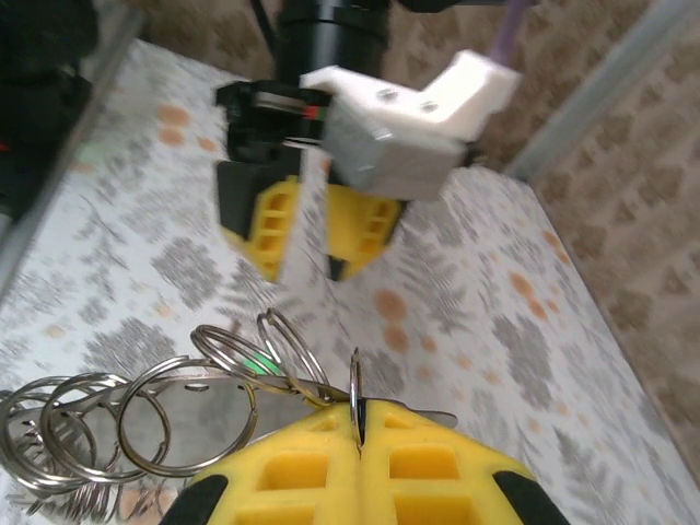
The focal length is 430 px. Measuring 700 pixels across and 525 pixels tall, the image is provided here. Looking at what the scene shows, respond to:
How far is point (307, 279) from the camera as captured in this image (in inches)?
16.81

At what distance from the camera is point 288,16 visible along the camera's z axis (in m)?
0.204

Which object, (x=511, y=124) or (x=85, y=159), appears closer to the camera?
(x=85, y=159)

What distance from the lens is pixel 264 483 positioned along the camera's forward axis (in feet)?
0.220

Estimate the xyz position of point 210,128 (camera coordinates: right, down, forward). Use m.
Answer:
(-0.170, -0.160, 0.508)

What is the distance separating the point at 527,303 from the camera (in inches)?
22.53

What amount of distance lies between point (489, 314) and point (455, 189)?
24.3 centimetres

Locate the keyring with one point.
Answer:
[186,421]

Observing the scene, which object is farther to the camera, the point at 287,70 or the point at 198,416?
the point at 198,416

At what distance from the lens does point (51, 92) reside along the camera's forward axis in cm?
34.9

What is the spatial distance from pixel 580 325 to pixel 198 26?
2.297 ft

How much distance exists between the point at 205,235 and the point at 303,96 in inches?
9.75

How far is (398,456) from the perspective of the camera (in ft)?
0.235

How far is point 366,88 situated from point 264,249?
0.097 m

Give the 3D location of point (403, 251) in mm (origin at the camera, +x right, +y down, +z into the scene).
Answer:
(61, -14, 523)

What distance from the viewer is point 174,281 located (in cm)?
35.9

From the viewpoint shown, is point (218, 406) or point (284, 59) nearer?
point (284, 59)

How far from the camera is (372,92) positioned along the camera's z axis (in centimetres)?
15.6
